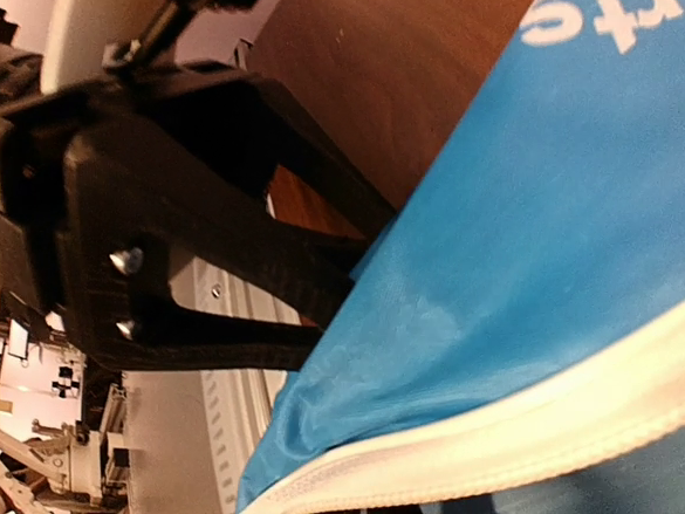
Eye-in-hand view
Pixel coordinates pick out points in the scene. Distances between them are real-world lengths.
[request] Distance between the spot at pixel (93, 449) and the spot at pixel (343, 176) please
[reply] approximately 898 millimeters
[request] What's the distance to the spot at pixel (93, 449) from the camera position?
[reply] approximately 679 millimeters
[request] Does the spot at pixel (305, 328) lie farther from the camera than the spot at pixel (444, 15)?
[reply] nope
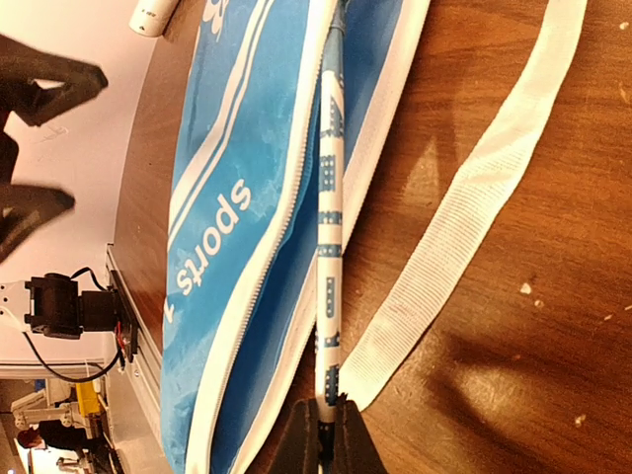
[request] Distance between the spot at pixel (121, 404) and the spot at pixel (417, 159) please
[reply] approximately 646 millimeters
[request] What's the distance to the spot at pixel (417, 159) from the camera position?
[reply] approximately 116 millimeters
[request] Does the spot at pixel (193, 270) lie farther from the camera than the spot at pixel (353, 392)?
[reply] yep
